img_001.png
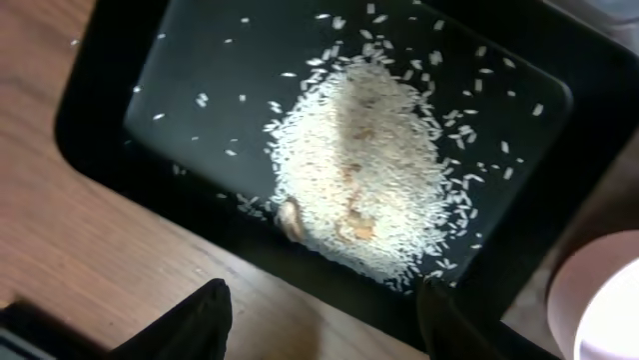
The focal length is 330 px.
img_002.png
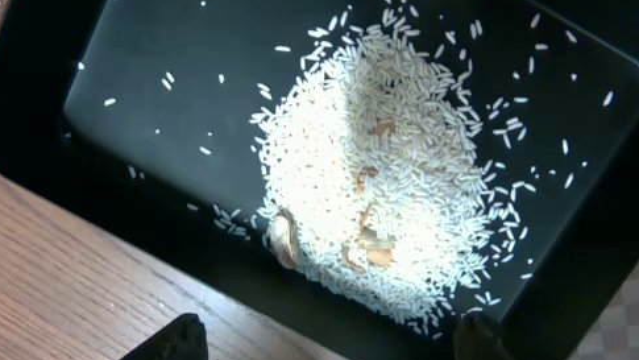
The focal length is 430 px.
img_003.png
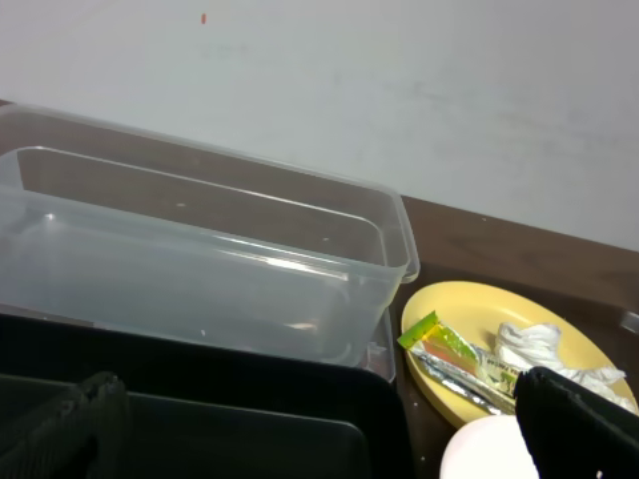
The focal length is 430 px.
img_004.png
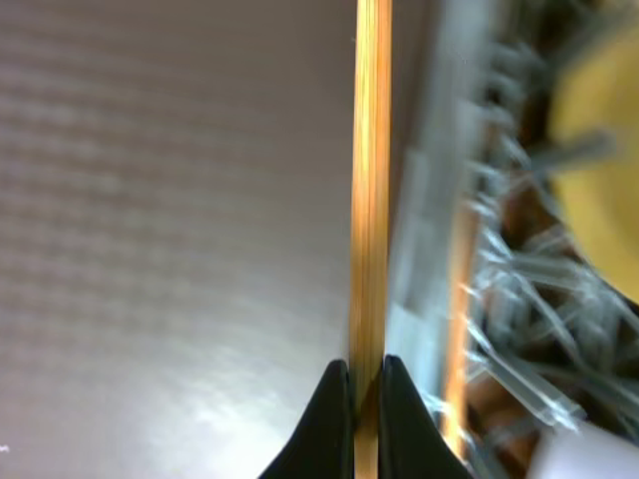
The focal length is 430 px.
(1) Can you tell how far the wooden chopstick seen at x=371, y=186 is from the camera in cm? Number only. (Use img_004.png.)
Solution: 9.1
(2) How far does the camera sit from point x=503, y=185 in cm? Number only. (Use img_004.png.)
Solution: 23.5
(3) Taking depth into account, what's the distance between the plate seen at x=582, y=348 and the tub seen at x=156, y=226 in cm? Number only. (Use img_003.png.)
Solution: 36.0
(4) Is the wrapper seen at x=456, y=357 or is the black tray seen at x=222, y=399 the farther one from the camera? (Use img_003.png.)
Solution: wrapper
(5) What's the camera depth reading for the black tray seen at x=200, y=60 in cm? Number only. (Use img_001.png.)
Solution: 20.4
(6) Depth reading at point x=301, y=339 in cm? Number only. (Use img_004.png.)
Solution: 25.3
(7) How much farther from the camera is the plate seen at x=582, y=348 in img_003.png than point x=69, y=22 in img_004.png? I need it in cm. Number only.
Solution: 11.0
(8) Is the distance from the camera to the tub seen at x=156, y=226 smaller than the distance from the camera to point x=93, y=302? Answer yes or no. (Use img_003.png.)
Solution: Yes.
